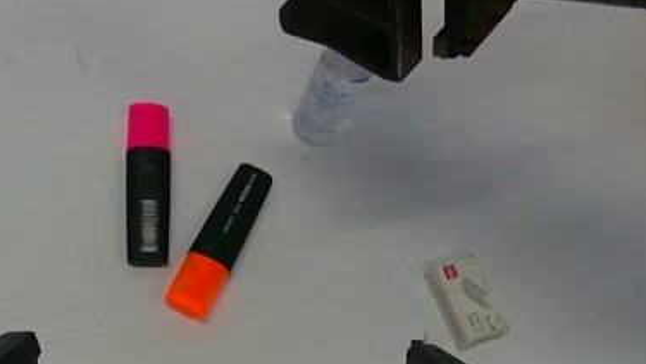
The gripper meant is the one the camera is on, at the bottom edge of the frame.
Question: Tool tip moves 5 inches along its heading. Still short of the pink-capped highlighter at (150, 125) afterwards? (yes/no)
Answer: Yes.

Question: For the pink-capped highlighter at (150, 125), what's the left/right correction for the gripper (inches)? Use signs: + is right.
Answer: -2.1

